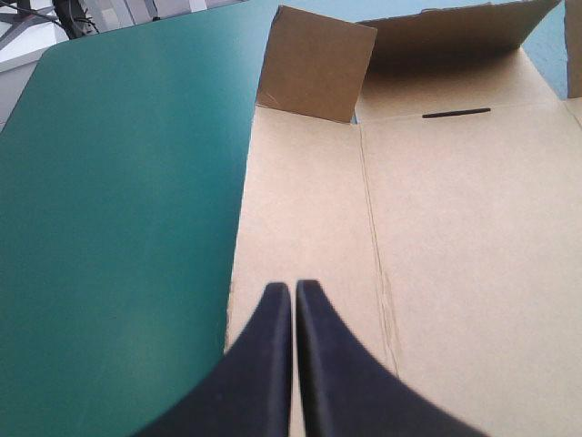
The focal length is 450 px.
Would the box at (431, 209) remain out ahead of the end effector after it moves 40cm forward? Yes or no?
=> no
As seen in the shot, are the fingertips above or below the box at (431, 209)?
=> below
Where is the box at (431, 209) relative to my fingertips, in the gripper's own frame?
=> right 11.0cm / down 6.0cm / forward 21.5cm
